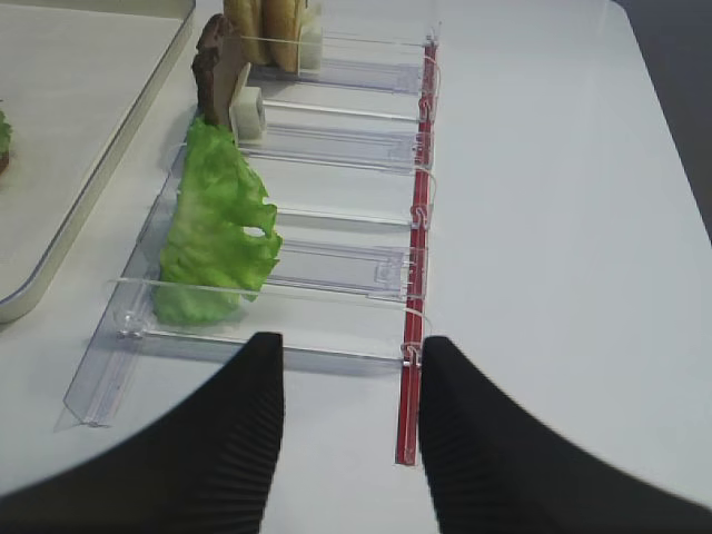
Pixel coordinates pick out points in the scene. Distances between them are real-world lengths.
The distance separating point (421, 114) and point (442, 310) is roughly 196mm.
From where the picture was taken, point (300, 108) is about 459mm away.
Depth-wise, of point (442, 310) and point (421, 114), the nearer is point (442, 310).
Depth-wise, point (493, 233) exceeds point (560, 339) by 51mm.
